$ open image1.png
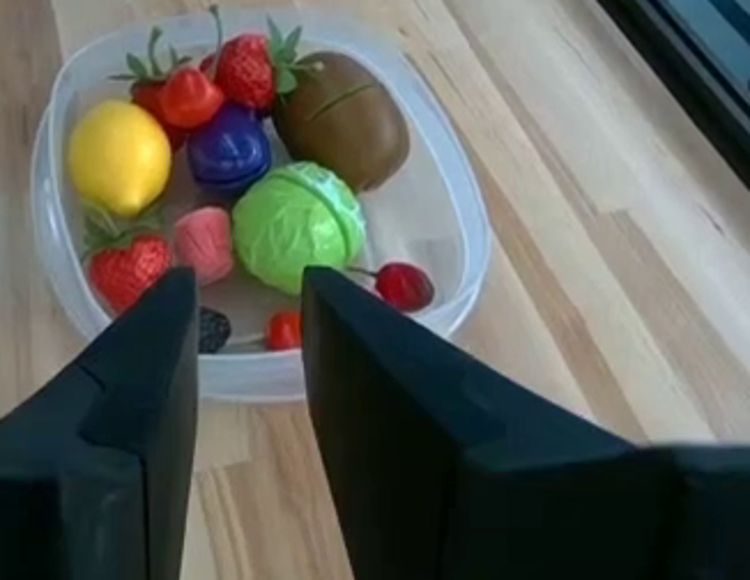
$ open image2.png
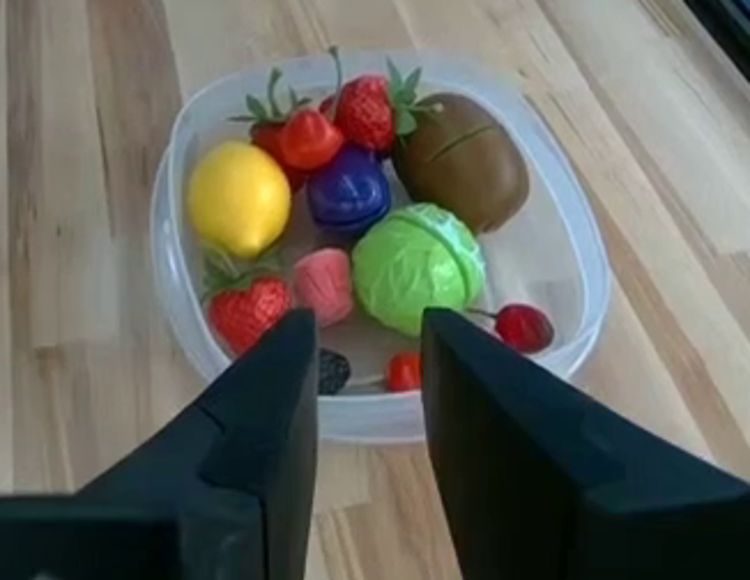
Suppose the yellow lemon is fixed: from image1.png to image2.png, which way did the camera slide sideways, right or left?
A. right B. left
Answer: B. left
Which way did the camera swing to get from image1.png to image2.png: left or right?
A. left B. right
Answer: A. left
